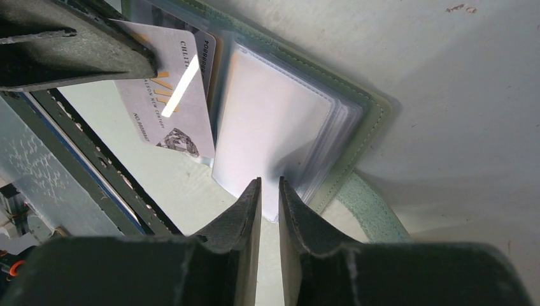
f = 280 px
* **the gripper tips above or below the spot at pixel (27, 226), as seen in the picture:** above
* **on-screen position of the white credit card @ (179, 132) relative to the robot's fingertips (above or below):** above
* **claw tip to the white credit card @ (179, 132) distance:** 2.6in
